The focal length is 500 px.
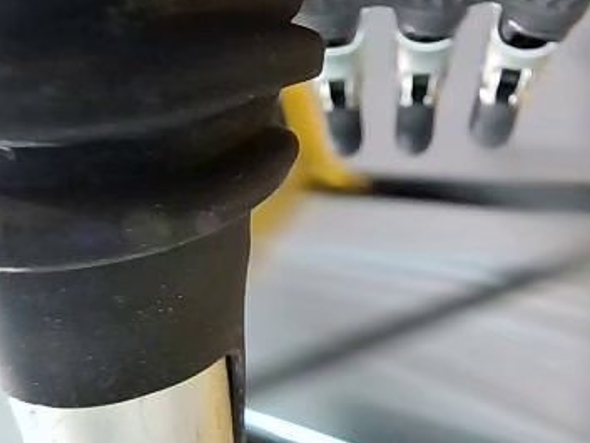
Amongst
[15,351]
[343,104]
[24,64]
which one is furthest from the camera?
[343,104]

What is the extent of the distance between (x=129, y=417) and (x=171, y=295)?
0.022 meters

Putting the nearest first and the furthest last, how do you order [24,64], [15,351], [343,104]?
[24,64] < [15,351] < [343,104]

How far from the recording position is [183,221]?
6.2cm

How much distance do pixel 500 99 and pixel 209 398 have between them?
5.56 inches

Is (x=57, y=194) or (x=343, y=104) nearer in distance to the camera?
(x=57, y=194)

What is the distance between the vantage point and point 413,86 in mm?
177

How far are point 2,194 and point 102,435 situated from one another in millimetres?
41

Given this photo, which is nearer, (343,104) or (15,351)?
(15,351)

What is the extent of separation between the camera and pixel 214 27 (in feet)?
0.175

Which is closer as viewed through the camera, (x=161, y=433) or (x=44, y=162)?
(x=44, y=162)

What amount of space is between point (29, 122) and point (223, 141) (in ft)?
0.075

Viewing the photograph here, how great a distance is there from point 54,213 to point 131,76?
18 millimetres

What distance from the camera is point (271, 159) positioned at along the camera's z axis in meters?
0.071

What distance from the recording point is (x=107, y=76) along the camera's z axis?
0.162 ft

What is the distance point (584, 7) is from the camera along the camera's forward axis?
0.350 feet

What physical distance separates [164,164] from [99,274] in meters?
0.017

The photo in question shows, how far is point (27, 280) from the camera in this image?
0.067 metres

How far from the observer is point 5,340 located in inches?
2.88

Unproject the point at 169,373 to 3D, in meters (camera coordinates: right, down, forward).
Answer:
(-0.019, 0.023, 0.079)

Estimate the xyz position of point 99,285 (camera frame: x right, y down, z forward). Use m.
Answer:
(-0.025, 0.008, 0.068)

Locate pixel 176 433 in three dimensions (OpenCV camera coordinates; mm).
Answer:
(-19, 34, 83)

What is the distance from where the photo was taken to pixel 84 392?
0.253ft
